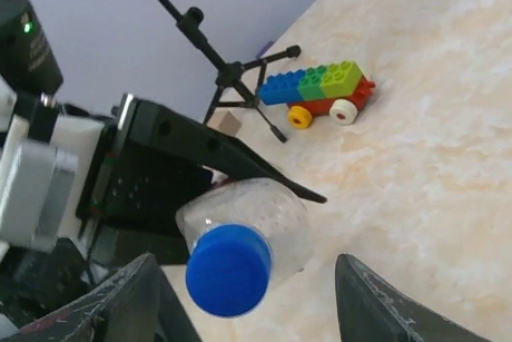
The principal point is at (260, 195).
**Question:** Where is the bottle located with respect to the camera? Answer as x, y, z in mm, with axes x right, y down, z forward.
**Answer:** (-8, 14, 174)

